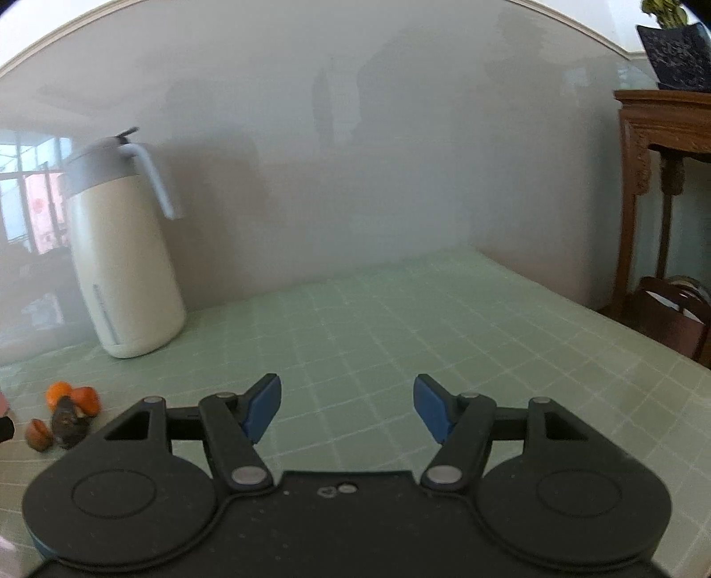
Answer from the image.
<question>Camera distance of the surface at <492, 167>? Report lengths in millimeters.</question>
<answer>514 mm</answer>
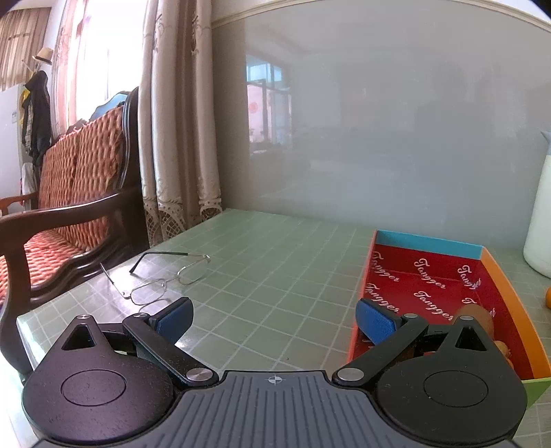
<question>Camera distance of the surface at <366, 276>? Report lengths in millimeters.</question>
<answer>222 mm</answer>
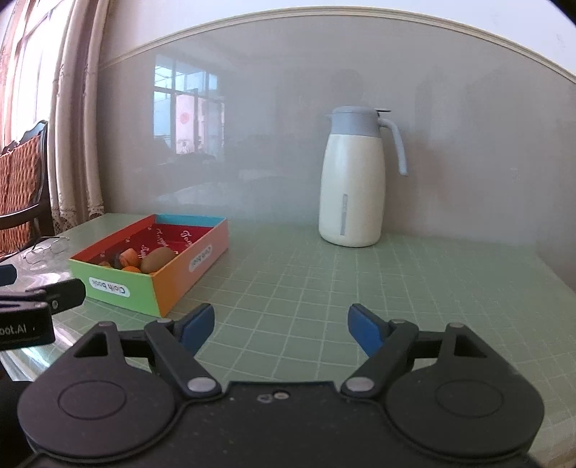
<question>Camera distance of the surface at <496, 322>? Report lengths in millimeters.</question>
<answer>257 mm</answer>
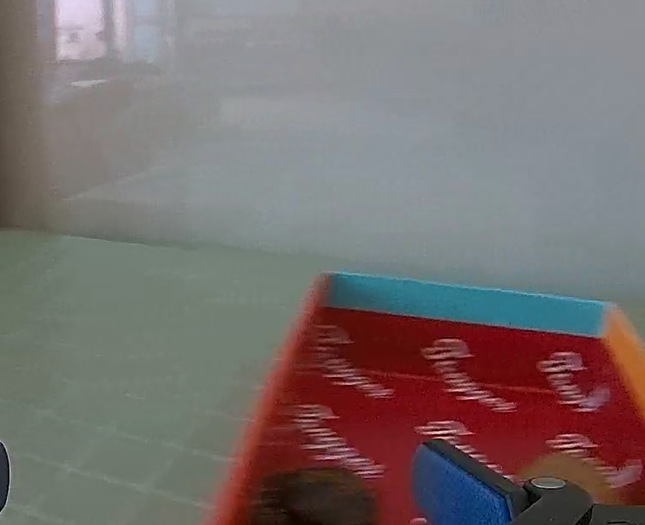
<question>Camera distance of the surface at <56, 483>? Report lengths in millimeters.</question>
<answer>245 mm</answer>
